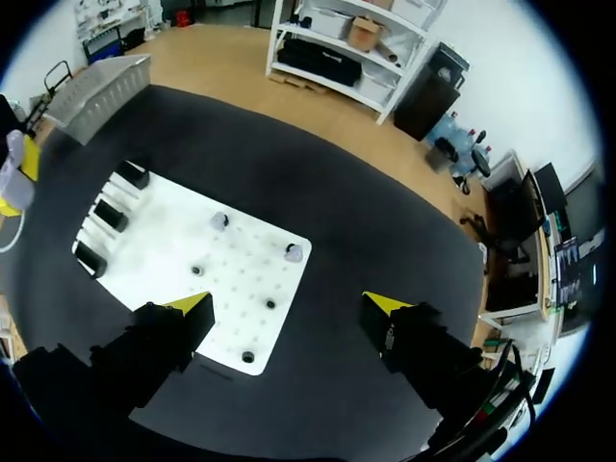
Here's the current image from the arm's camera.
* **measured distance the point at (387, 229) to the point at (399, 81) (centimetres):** 164.6
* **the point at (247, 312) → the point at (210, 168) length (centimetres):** 18.1
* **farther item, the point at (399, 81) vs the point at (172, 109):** point at (399, 81)
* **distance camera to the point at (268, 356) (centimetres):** 17.3
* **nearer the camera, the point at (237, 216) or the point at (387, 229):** point at (237, 216)
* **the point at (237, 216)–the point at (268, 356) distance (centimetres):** 15.5
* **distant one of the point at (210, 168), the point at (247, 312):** point at (210, 168)
